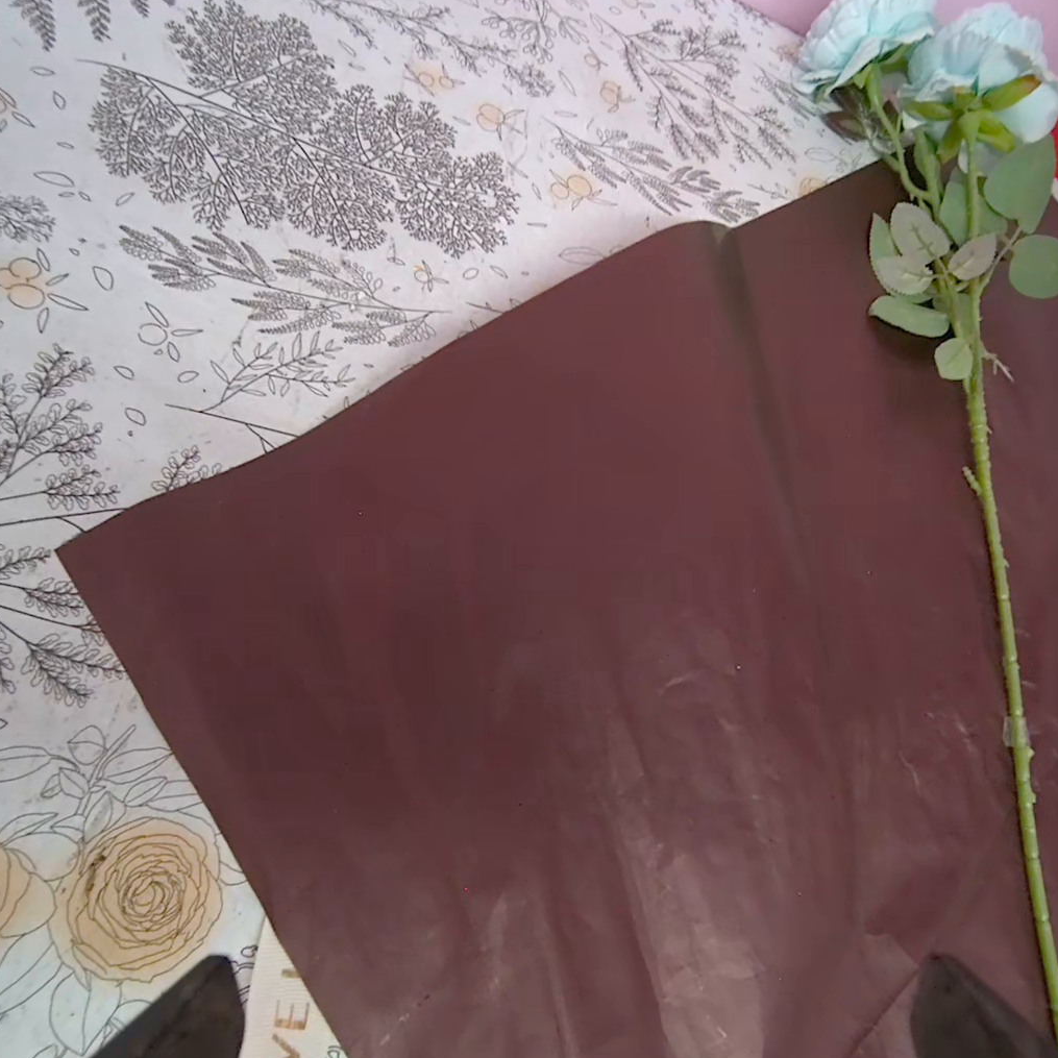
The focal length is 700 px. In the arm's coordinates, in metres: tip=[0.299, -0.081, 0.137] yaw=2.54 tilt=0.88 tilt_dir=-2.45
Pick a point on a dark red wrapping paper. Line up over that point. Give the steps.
Dark red wrapping paper: at (559, 651)
Spot straight below the gripper: (438, 934)
Offset right in the picture ~ 0.035 m
Offset up in the picture ~ 0.083 m
Picture right, in the arm's axes = (cos(yaw), sin(yaw)) = (cos(2.54), sin(2.54)) = (-0.824, 0.566)
Picture up, in the arm's axes = (-sin(yaw), cos(yaw)) = (-0.566, -0.824)
Move = offset right * picture right + offset up * picture up = 0.035 * (-0.824, 0.566) + 0.083 * (-0.566, -0.824) = (-0.076, -0.049) m
Goal = tip + move = (0.299, -0.081) + (-0.076, -0.049) = (0.223, -0.130) m
Length of the move = sqrt((-0.076)**2 + (-0.049)**2) = 0.090 m
Lined up before the move (within 0.02 m)? 0.090 >= 0.02, so no
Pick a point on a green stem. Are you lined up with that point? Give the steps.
Green stem: at (976, 383)
Spot straight below the gripper: (438, 934)
Offset right in the picture ~ 0.247 m
Offset up in the picture ~ 0.229 m
Picture right, in the arm's axes = (cos(yaw), sin(yaw)) = (cos(2.54), sin(2.54)) = (-0.824, 0.566)
Picture up, in the arm's axes = (-sin(yaw), cos(yaw)) = (-0.566, -0.824)
Move = offset right * picture right + offset up * picture up = 0.247 * (-0.824, 0.566) + 0.229 * (-0.566, -0.824) = (-0.333, -0.049) m
Goal = tip + move = (0.299, -0.081) + (-0.333, -0.049) = (-0.034, -0.130) m
Length of the move = sqrt((-0.333)**2 + (-0.049)**2) = 0.337 m
Lined up (within 0.02 m)? 0.337 >= 0.02, so no
